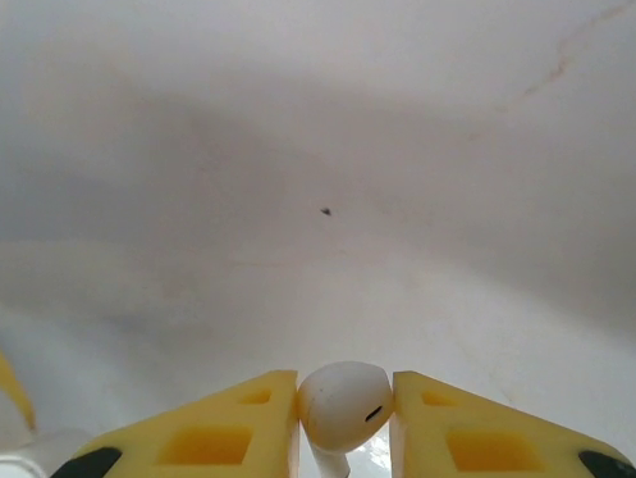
Operator: What distance is the spot at pixel (x=260, y=91) from the camera at?
Robot: about 20.1 cm
Operator: Of the spot at pixel (x=434, y=441) and the tabletop at (x=343, y=103), which is a longer way from the camera?
Robot: the tabletop at (x=343, y=103)
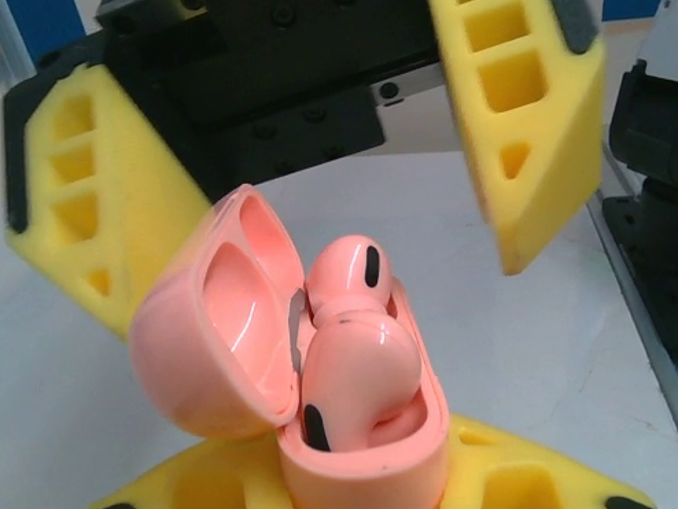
Operator: What distance is the spot at pixel (x=343, y=471) from the camera at?
Robot: about 5.8 cm
Operator: Of the spot at pixel (x=478, y=317) and the salmon-pink charging case at (x=368, y=478), which is a longer way from the camera?
Robot: the spot at pixel (x=478, y=317)
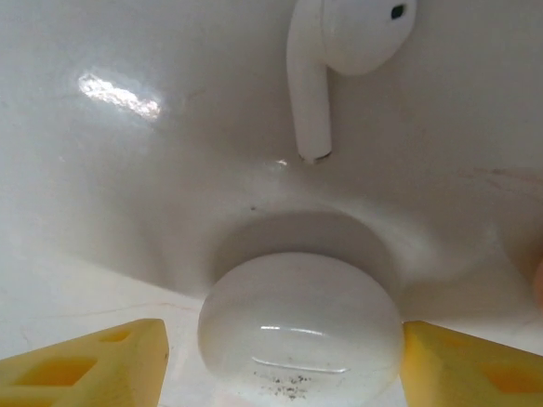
Operator: What distance is the white disc at (x=298, y=332) from the camera at?
Robot: about 7.6 cm
